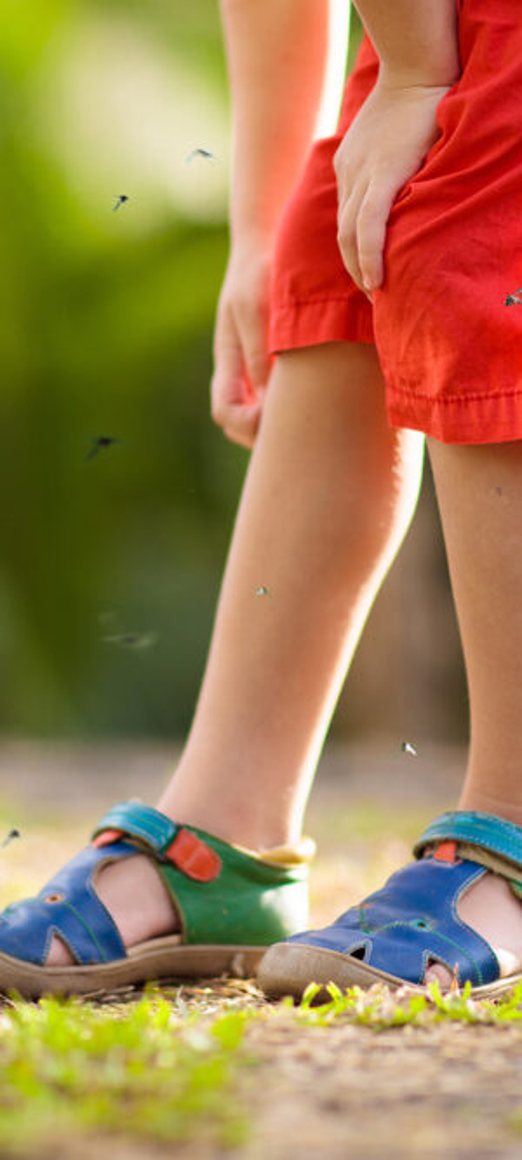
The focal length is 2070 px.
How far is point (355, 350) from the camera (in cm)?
102.5
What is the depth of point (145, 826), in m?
1.015
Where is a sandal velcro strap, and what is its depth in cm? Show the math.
Location: (159, 839)
Edges: (105, 814), (220, 866)
Span in the image = sqrt((220 - 105)^2 + (866 - 814)^2) = 126 px
Actual span: about 6.2 cm
Depth = focal length * actual span / span in the image = 2070 * 6.2 / 126 = 101.9 cm
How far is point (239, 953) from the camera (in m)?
1.026
